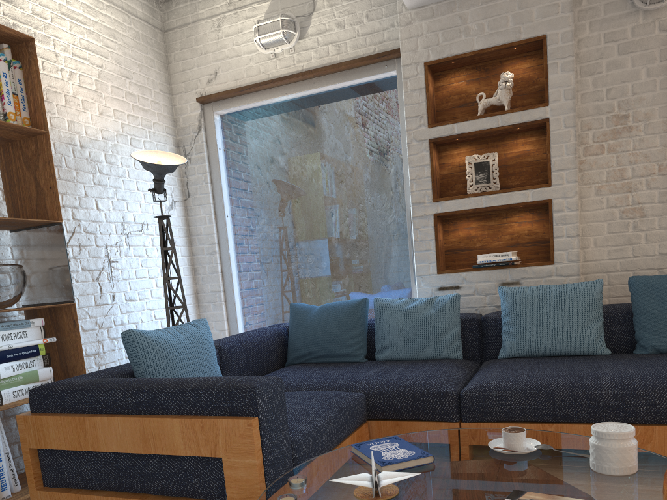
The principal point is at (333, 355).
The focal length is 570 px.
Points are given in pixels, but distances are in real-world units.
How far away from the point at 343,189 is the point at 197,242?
48.4 inches

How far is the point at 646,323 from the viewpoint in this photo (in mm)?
2789

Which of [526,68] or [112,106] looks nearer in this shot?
[526,68]

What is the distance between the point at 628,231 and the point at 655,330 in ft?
2.62

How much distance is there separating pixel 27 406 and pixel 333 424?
180cm

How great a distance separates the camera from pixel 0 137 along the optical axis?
2720 mm

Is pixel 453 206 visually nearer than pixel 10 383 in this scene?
No

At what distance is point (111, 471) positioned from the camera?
2.03m

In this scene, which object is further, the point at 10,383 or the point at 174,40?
the point at 174,40

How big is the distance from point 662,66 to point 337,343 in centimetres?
233

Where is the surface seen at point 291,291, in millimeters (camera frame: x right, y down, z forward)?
(-315, -479, 4263)

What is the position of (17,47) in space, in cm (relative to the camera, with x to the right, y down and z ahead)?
(-151, -147, 271)

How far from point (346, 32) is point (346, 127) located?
1.89ft

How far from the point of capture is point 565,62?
3.10m

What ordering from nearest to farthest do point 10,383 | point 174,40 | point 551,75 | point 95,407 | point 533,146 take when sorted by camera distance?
1. point 95,407
2. point 10,383
3. point 551,75
4. point 533,146
5. point 174,40

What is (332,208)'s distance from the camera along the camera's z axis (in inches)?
159

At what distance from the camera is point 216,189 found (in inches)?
169

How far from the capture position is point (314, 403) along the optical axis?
8.01 feet

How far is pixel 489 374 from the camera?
269 cm

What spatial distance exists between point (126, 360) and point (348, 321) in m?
1.51

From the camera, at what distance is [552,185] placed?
3227mm

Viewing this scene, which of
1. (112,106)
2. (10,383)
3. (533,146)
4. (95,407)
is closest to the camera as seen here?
(95,407)

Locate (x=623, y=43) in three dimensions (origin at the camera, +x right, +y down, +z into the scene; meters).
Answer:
(1.60, -1.73, 3.13)
